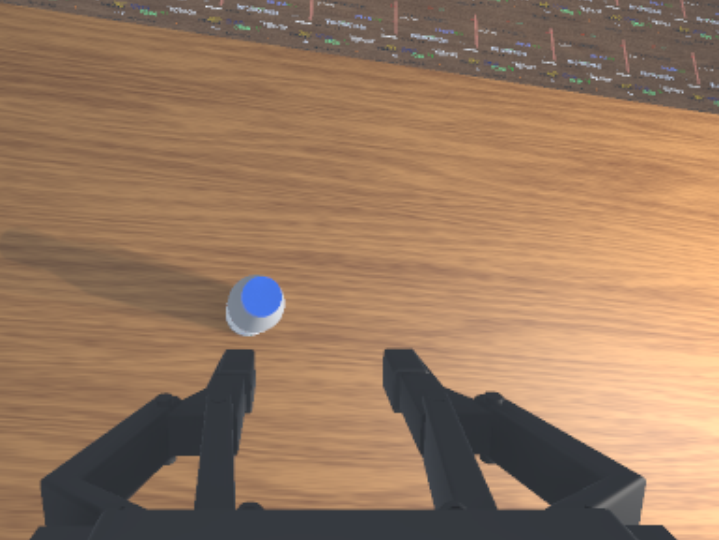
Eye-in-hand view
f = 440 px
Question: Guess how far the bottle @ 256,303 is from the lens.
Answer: about 31.6 cm

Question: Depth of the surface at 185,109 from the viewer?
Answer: about 47.3 cm

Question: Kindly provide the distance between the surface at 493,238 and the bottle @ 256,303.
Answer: about 35.2 cm

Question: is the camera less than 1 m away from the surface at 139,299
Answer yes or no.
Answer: yes

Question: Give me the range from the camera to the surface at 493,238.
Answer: about 57.2 cm

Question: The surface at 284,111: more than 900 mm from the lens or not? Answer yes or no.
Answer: no

